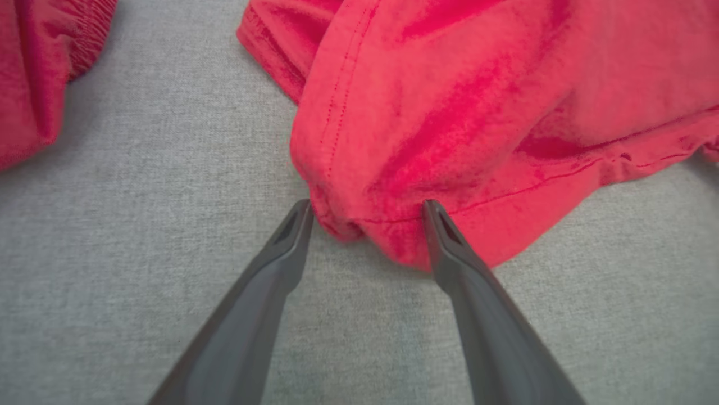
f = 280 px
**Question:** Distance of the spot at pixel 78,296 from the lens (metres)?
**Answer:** 0.09

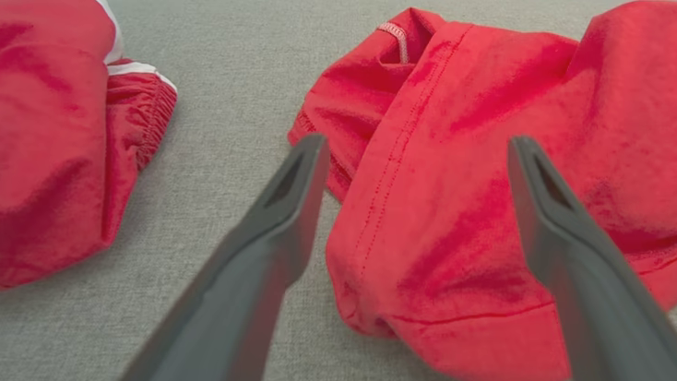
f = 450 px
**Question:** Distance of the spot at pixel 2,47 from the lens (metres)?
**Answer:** 0.20

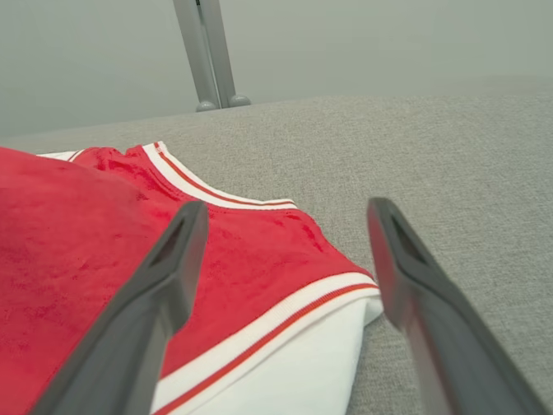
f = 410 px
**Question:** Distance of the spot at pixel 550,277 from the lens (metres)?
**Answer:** 0.22

